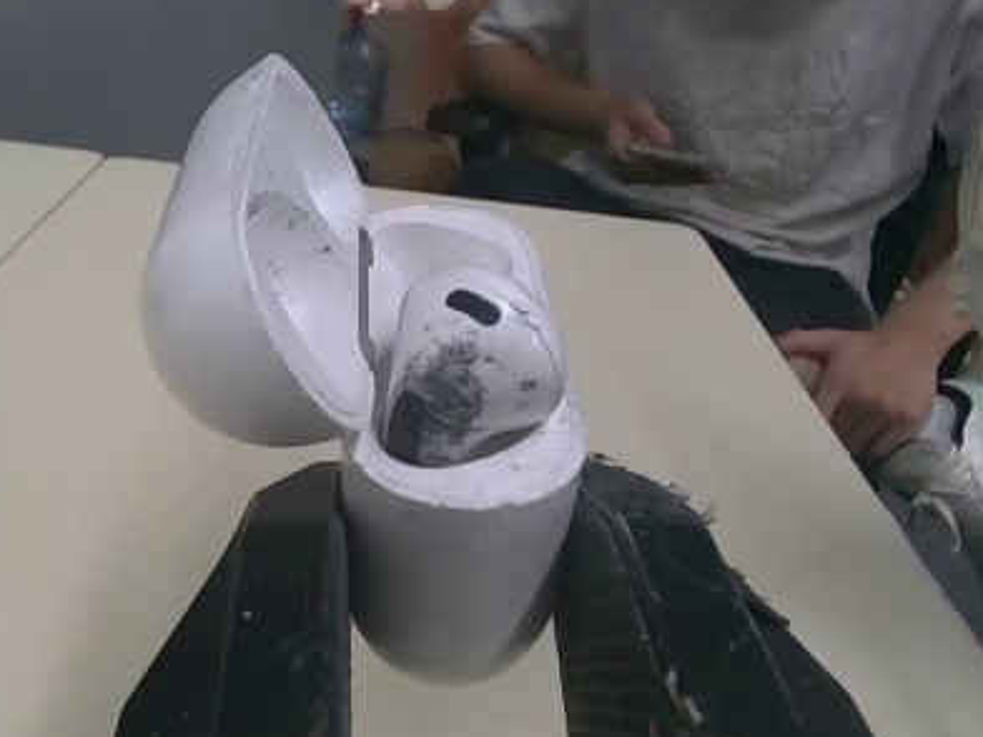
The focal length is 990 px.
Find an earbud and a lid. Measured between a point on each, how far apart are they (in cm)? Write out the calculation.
Earbud: at (477, 359), depth ≈ 7.6 cm
Lid: at (254, 299), depth ≈ 7.2 cm
Offset in the image plane ≈ 1.7 cm
Depth offset = 7.6 - 7.2 = 0.4 cm
Straight-line distance = √(offset in the image plane² + depth offset²) = √(1.7² + 0.4²) = 1.7 cm
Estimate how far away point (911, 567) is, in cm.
34.9
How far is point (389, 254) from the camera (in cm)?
8.9
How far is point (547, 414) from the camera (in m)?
0.079
